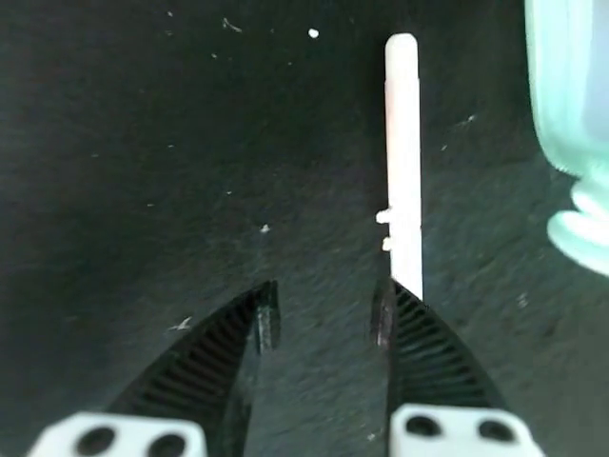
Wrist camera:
**Okay, how far behind the spot at pixel (218,89) does the spot at pixel (359,263) sit?
A: 3 cm
B: 2 cm**
A: 3 cm

**Okay, how far behind the spot at pixel (316,136) does the spot at pixel (365,429) sit?
A: 5 cm
B: 2 cm**
A: 5 cm

**Can you tell how far the spot at pixel (203,280) is from the camera?
A: 17 cm
B: 36 cm
C: 75 cm**
A: 17 cm

**how far the spot at pixel (77,245) from the spot at pixel (365,429)
A: 16 cm
B: 33 cm**
A: 16 cm

**Now find how far the spot at pixel (359,263) is from the spot at pixel (259,169).
A: 6 cm
B: 4 cm**
A: 6 cm

**What's the as-the-crow-flies distance from the spot at pixel (316,136) to the spot at pixel (218,89)?
A: 18 cm
B: 8 cm
C: 4 cm**
C: 4 cm

